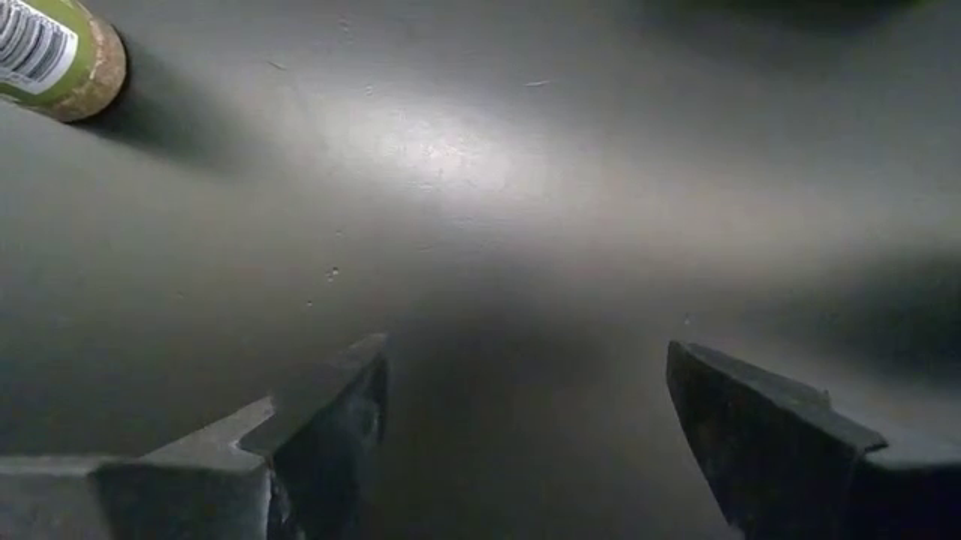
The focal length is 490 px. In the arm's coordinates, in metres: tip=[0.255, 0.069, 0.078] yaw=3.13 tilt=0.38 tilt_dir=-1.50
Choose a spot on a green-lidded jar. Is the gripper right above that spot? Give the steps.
Green-lidded jar: at (62, 47)
Where the gripper would land: (520, 323)
Error right in the picture ≈ -0.163 m
Error up in the picture ≈ 0.099 m
Picture right, in the arm's axes = (cos(yaw), sin(yaw)) = (cos(3.13), sin(3.13)) = (-1.000, 0.012)
Picture up, in the arm's axes = (-sin(yaw), cos(yaw)) = (-0.012, -1.000)
Move = error right × picture right + error up × picture up = -0.163 × (-1.000, 0.012) + 0.099 × (-0.012, -1.000) = (0.162, -0.101) m
Goal = tip + move = (0.255, 0.069) + (0.162, -0.101) = (0.417, -0.032) m
Length of the move = √(0.162² + (-0.101)²) = 0.191 m
Lined up (within 0.02 m)? 0.191 ≥ 0.02, so no
